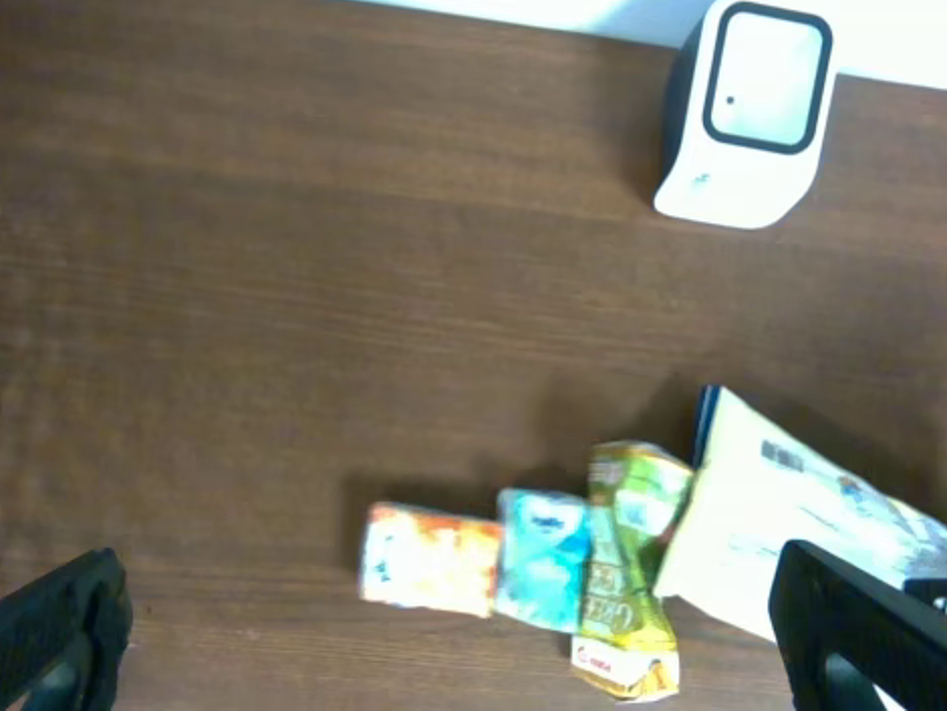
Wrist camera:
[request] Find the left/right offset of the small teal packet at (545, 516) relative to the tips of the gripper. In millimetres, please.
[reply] 50 millimetres to the right
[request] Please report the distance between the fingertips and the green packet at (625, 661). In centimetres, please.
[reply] Approx. 29.4 centimetres
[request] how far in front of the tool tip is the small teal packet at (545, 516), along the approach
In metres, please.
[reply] Approx. 0.223 metres
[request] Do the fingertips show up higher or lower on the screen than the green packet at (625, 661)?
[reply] Higher
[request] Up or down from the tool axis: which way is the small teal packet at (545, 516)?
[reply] Down
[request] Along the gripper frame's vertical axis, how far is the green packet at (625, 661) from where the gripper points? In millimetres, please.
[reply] 226 millimetres down
